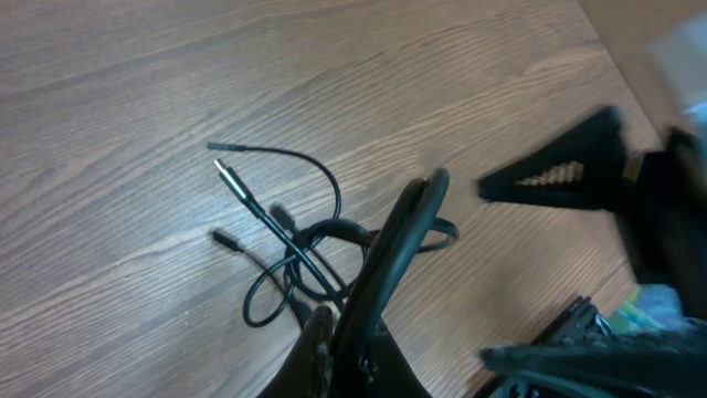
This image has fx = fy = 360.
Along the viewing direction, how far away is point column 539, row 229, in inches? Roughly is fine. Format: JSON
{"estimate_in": 23}

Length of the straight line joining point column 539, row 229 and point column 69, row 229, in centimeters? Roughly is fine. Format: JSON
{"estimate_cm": 63}

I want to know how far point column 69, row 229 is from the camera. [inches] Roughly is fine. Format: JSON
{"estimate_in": 15}

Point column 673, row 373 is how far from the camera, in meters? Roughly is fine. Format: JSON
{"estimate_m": 0.12}

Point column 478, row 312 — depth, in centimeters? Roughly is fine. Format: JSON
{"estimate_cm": 51}

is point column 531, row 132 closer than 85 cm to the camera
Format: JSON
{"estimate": true}

